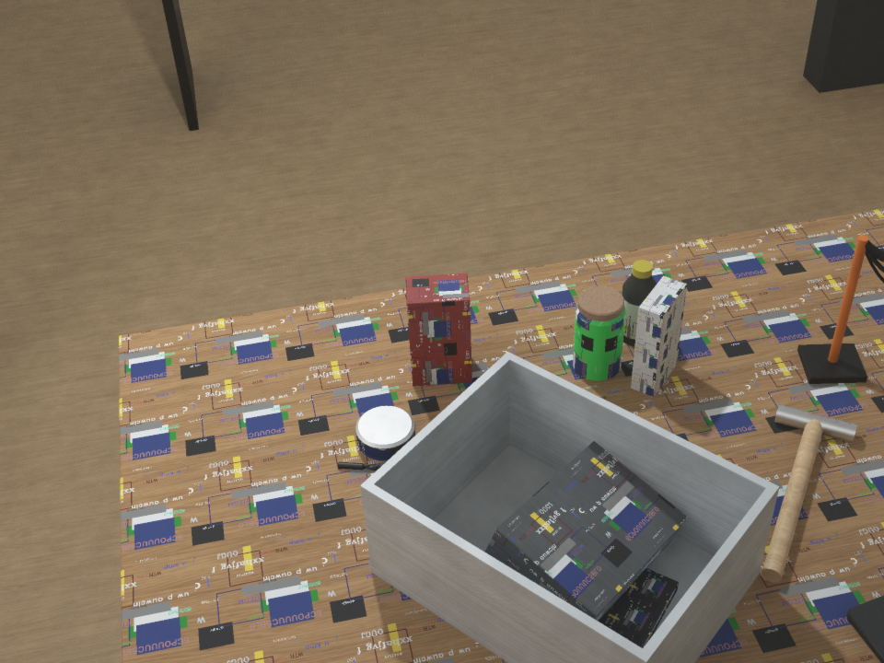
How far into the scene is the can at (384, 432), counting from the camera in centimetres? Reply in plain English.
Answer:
Estimated at 165 cm.
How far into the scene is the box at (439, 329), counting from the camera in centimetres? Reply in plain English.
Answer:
Estimated at 169 cm.
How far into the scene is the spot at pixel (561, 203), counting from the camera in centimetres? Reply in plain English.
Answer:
Estimated at 343 cm.
